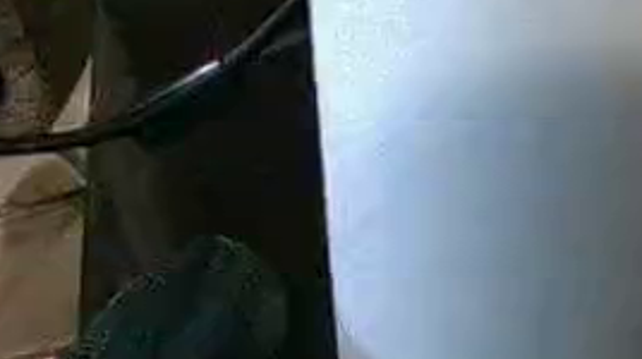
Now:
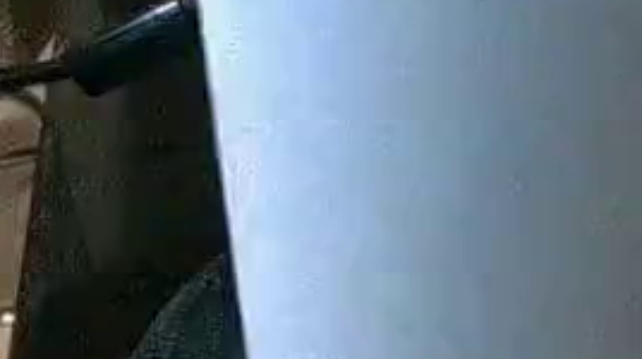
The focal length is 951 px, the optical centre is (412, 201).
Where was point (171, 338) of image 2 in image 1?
on the gripper
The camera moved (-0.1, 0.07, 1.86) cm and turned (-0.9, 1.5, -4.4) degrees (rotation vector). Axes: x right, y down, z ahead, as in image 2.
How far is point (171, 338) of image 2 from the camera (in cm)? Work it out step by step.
Match in image 1: it moves with the camera, so can't triangulate
Depth ≈ 8.3 cm
